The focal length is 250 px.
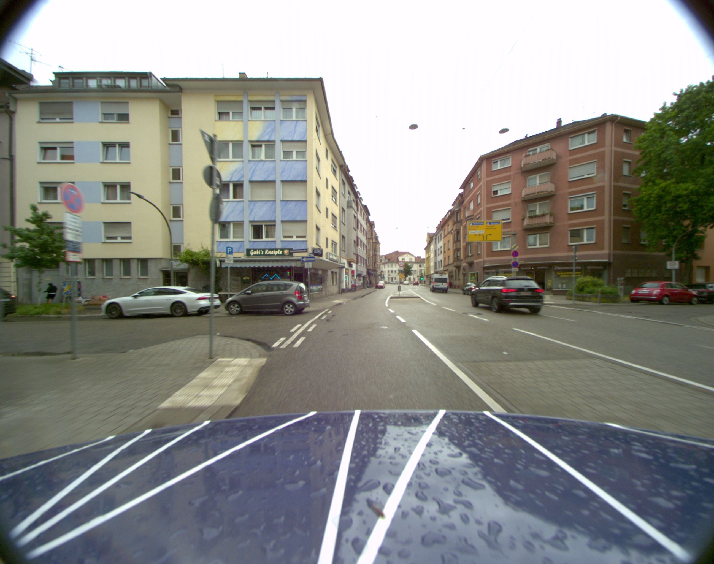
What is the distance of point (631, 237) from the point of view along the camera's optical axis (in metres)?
24.3

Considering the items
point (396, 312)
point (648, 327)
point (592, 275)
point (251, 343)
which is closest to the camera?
point (251, 343)

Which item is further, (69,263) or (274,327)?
(274,327)

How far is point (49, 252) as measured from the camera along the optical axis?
969 inches

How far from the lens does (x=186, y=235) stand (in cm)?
1706

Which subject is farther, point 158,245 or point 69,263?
point 158,245

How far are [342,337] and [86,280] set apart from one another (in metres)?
21.0

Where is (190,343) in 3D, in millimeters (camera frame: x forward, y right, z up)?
(7077, -4740, -1656)

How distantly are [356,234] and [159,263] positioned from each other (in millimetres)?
22023

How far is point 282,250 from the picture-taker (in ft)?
51.6

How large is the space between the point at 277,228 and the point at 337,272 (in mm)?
11156

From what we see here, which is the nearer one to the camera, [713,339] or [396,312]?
[713,339]

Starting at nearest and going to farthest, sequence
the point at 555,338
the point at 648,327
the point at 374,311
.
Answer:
the point at 555,338 → the point at 648,327 → the point at 374,311

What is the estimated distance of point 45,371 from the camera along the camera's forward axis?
488 centimetres

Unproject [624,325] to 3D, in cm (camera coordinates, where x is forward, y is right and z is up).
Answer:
(988, 1049, -161)

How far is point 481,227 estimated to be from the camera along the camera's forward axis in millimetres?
21254

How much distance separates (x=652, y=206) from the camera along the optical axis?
65.1 feet

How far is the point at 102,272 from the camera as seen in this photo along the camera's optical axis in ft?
57.3

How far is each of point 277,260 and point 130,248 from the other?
10.8 m

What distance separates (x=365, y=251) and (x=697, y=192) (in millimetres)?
37563

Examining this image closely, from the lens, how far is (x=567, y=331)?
8.71 m

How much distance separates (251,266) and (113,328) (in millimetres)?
7393

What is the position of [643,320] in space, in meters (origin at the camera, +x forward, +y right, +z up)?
(11.21, 12.73, -1.61)
